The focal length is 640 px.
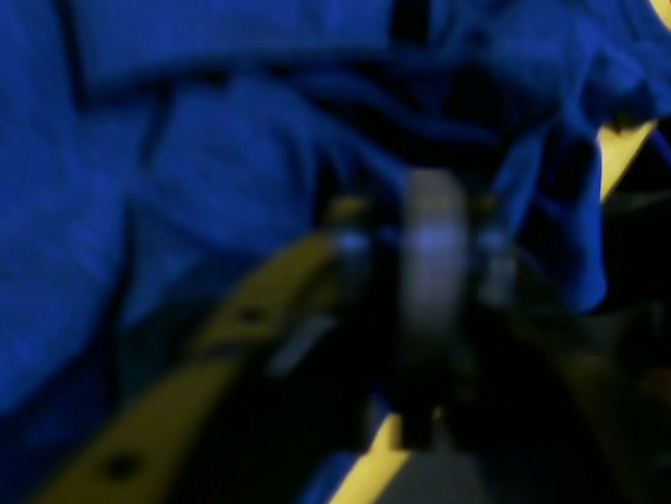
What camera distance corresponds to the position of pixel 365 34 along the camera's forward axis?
0.212 metres

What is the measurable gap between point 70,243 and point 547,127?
146 mm

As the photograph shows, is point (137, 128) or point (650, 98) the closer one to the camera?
point (137, 128)

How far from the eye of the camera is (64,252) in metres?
0.163

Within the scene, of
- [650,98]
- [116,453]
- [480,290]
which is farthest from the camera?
[650,98]

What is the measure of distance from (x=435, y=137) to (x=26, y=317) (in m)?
0.130

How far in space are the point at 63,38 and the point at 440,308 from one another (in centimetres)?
12.9

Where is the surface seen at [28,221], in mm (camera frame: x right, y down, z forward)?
(-72, -7, 162)

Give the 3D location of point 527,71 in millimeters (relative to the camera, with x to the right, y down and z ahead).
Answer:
(63, -59, 205)

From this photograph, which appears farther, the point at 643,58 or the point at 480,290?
the point at 643,58

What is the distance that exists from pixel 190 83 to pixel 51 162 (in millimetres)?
42

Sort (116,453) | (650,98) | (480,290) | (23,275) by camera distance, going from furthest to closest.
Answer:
(650,98) > (23,275) > (480,290) > (116,453)

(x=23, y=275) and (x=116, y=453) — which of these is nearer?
(x=116, y=453)

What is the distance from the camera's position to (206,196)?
7.20 inches

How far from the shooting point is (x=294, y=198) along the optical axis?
0.638 feet

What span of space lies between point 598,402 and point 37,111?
5.90 inches

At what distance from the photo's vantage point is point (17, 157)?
0.537 ft

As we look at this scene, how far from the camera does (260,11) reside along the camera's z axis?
191mm

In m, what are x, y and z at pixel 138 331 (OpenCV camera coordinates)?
(-0.049, 0.020, 0.170)

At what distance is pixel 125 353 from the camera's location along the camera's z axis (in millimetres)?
170

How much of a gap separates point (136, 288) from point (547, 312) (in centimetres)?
11.5

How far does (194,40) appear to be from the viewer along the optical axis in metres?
0.175

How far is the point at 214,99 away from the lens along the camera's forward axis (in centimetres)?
18.7
